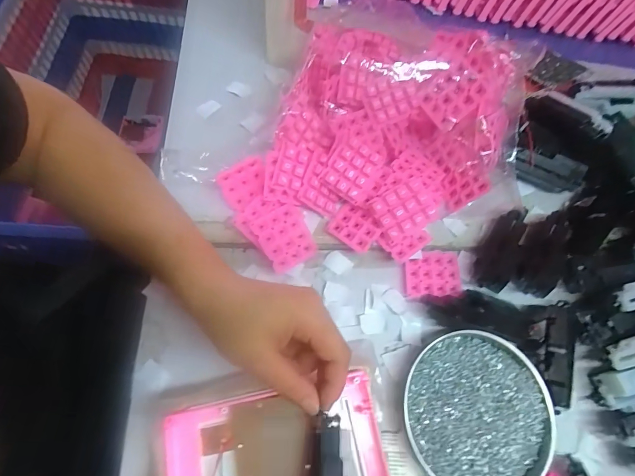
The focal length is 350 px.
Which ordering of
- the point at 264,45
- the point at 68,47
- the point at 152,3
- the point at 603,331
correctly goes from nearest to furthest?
1. the point at 603,331
2. the point at 264,45
3. the point at 152,3
4. the point at 68,47

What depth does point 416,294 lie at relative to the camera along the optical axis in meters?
0.371

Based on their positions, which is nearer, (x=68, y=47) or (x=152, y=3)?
(x=152, y=3)

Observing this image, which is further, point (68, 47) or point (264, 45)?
point (68, 47)

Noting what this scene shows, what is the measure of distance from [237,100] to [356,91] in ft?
0.498

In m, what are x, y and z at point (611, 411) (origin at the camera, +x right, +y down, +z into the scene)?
(0.280, 0.165, 0.337)

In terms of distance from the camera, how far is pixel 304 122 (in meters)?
0.369

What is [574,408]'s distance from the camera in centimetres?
34.5

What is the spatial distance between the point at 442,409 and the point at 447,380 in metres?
0.026

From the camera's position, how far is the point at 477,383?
32.8 cm

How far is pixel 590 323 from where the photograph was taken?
35.6 cm

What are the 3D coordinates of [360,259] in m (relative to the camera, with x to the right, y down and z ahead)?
(0.047, 0.023, 0.381)

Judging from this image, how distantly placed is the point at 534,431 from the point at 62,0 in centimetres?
150.0

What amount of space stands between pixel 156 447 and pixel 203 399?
0.045 metres

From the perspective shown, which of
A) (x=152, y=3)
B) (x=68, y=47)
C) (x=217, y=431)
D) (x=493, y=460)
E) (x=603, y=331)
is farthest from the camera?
(x=68, y=47)

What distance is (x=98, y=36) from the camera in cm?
112.1

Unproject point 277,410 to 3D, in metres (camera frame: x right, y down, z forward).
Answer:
(-0.032, 0.138, 0.283)

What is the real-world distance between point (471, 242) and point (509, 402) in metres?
0.161

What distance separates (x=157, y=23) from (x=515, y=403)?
129.1cm

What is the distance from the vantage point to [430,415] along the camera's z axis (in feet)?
1.056

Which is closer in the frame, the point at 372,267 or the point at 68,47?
the point at 372,267

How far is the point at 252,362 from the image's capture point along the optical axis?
0.812ft

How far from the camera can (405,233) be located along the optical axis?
0.358m
